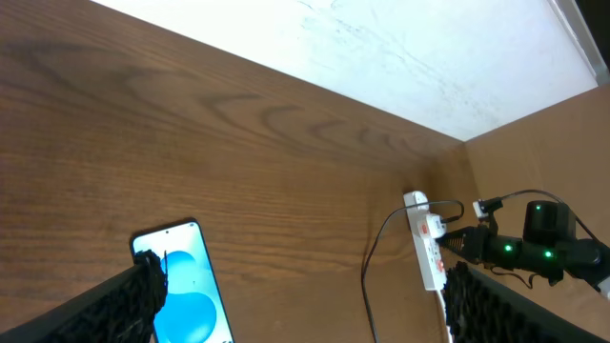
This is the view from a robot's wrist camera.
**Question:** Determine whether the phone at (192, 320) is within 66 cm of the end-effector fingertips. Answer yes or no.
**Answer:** yes

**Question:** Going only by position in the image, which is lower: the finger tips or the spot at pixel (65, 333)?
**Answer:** the spot at pixel (65, 333)

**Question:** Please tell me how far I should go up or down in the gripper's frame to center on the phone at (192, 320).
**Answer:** 21.5 cm down

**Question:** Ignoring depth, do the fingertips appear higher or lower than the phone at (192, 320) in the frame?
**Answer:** higher

